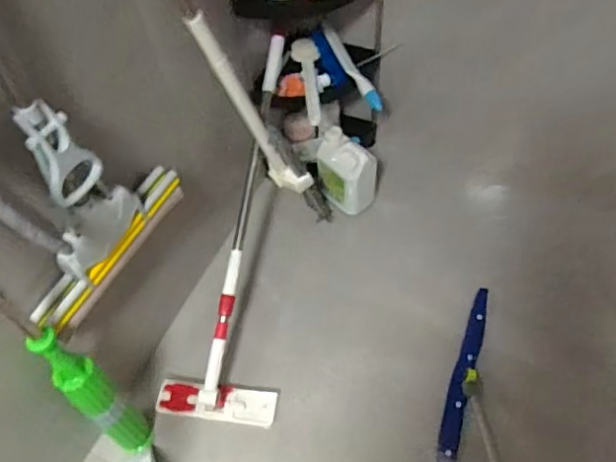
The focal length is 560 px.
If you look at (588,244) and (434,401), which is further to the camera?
(588,244)

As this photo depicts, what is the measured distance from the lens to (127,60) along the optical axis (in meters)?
0.98

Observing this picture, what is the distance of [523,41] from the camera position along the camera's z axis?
1.51 meters

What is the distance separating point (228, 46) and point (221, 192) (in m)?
0.41

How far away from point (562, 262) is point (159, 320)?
111.0 cm

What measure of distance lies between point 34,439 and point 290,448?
0.56 meters

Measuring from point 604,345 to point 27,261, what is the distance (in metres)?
1.40

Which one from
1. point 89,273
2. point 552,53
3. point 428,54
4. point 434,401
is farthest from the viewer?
point 428,54

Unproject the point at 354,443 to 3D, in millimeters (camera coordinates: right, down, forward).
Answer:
(110, 498, 1303)

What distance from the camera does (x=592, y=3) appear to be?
1373 mm

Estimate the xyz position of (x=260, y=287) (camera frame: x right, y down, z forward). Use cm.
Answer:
(-13.6, 16.1, 157.5)

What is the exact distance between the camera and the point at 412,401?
135.2cm

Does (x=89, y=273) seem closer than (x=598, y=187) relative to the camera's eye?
Yes

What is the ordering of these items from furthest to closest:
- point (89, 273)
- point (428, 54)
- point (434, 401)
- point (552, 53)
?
point (428, 54)
point (552, 53)
point (434, 401)
point (89, 273)

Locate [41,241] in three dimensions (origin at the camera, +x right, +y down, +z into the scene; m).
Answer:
(-0.374, 0.015, 0.782)

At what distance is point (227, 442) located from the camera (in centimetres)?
131.3

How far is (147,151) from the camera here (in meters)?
1.11

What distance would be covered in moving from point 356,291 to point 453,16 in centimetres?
82.2

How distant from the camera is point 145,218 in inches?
42.41

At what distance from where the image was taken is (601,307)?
59.72 inches

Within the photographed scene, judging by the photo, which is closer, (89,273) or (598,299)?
(89,273)

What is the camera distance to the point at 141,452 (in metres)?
1.28

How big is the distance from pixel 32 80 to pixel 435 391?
1082 mm
